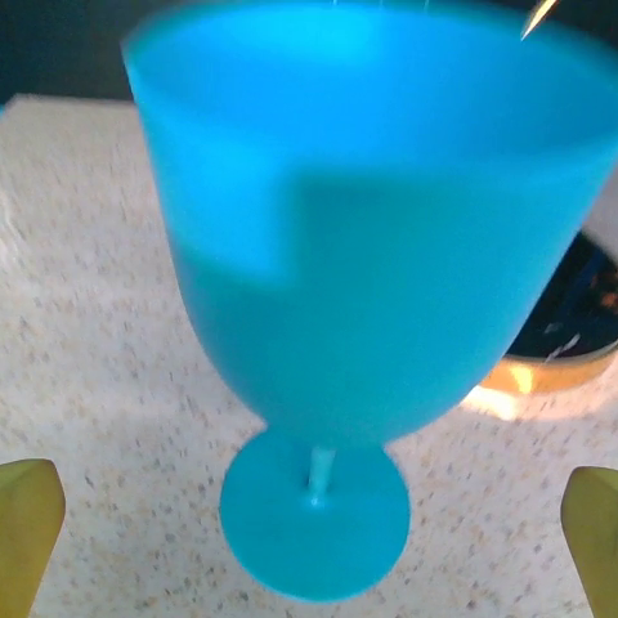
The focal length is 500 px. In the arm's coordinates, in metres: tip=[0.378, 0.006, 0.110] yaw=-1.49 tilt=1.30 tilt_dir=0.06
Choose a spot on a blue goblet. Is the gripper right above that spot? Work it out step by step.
Blue goblet: at (381, 258)
Spot straight below the gripper: below the picture
Error right in the picture ≈ 0.006 m
Error up in the picture ≈ 0.007 m
Picture right, in the arm's axes = (cos(yaw), sin(yaw)) = (cos(-1.49), sin(-1.49)) = (0.081, -0.997)
Picture up, in the arm's axes = (-sin(yaw), cos(yaw)) = (0.997, 0.081)
Move = error right × picture right + error up × picture up = 0.006 × (0.081, -0.997) + 0.007 × (0.997, 0.081) = (0.007, -0.005) m
Goal = tip + move = (0.378, 0.006) + (0.007, -0.005) = (0.385, 0.001) m
Distance to move = √(0.007² + (-0.005)²) = 0.009 m
Lined up (within 0.02 m)? 0.009 < 0.02, so yes
